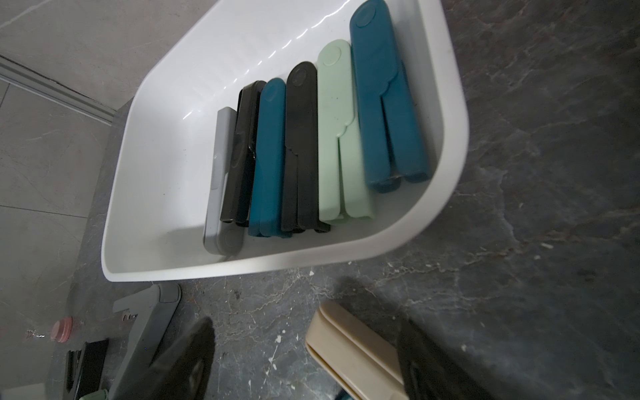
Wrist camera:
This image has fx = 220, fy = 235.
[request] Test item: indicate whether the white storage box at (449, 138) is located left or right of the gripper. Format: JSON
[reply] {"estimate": "right"}
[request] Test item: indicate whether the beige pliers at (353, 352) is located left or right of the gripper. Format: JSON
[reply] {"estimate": "right"}
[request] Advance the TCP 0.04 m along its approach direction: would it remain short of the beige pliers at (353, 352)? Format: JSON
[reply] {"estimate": false}
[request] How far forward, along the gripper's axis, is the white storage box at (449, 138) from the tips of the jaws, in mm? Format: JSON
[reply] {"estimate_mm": 24}
